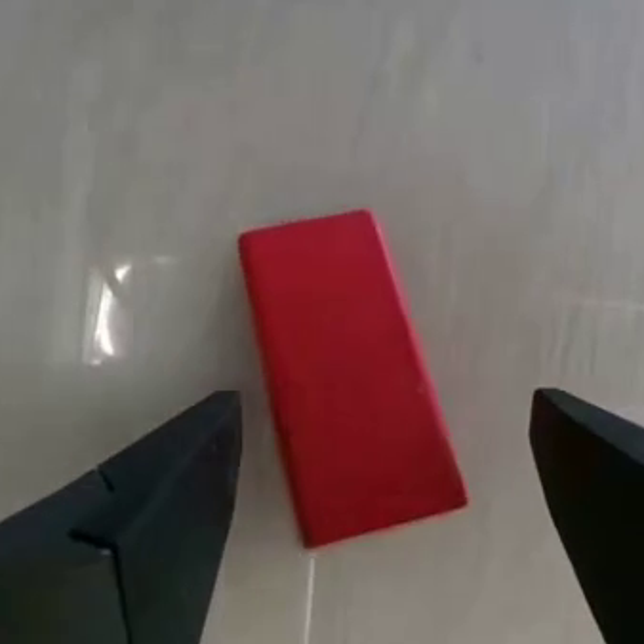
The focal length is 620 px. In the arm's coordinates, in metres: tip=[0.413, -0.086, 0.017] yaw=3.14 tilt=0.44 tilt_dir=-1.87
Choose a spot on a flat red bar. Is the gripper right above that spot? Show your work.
Flat red bar: at (347, 378)
Spot straight below the gripper: (398, 419)
Offset right in the picture ≈ -0.009 m
Offset up in the picture ≈ 0.007 m
Picture right, in the arm's axes = (cos(yaw), sin(yaw)) = (cos(3.14), sin(3.14)) = (-1.000, 0.002)
Picture up, in the arm's axes = (-sin(yaw), cos(yaw)) = (-0.002, -1.000)
Move = offset right × picture right + offset up × picture up = -0.009 × (-1.000, 0.002) + 0.007 × (-0.002, -1.000) = (0.009, -0.007) m
Goal = tip + move = (0.413, -0.086) + (0.009, -0.007) = (0.422, -0.093) m
Distance to move = √(0.009² + (-0.007)²) = 0.011 m
Lined up (within 0.02 m)? 0.011 < 0.02, so yes
